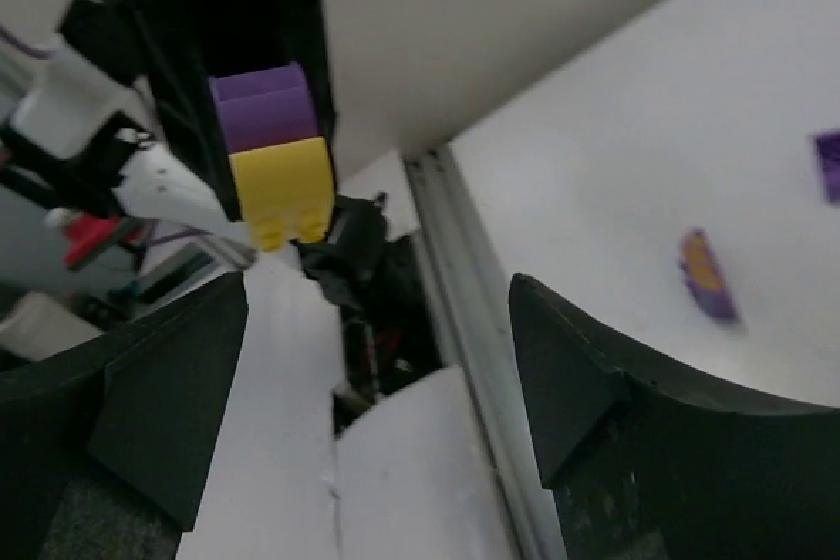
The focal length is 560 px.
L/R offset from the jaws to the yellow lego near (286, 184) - 1.3 inches left
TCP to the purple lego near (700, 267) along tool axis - 5.7 inches
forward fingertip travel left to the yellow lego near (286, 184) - 2.1 inches
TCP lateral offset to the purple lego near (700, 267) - 8.7 inches right
